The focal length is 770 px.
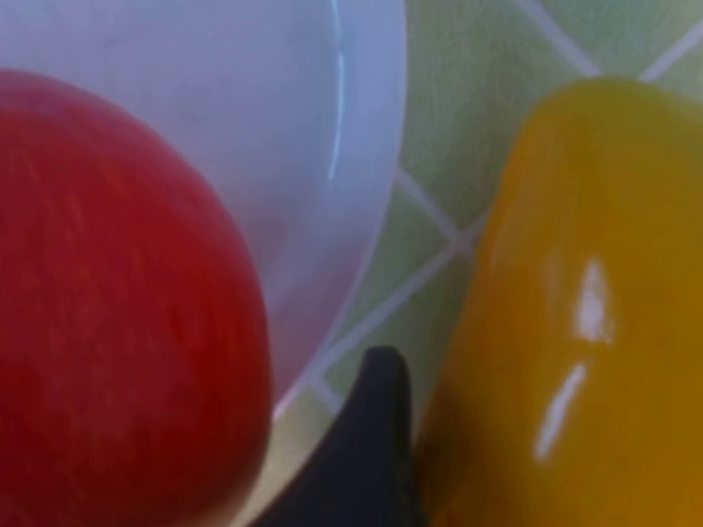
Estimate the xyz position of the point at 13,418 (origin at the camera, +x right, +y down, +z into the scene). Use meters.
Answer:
(-0.035, 0.016, 0.081)

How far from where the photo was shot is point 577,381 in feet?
0.328

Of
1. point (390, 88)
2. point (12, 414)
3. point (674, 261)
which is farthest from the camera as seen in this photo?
point (390, 88)

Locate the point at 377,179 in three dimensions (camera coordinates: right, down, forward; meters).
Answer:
(0.005, -0.016, 0.142)

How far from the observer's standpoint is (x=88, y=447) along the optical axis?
3.32 inches

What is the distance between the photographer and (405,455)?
86mm

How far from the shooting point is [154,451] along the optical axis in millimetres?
89

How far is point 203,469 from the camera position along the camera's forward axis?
0.095m

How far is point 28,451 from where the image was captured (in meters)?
0.082

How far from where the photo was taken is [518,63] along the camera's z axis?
0.498 feet

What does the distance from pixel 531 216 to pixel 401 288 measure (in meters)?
0.046

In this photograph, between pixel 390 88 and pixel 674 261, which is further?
pixel 390 88

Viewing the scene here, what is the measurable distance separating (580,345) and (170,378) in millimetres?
52

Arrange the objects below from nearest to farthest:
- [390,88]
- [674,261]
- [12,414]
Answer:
[12,414], [674,261], [390,88]

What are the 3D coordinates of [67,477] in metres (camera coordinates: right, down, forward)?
(-0.030, 0.023, 0.084)

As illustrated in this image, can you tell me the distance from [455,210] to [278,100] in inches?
1.60

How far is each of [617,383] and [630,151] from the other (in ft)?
0.108

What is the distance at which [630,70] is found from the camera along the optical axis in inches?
5.94

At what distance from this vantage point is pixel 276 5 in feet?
0.483

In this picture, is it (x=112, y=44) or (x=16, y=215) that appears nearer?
(x=16, y=215)

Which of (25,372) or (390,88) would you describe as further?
(390,88)

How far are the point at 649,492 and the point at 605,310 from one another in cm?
2.3
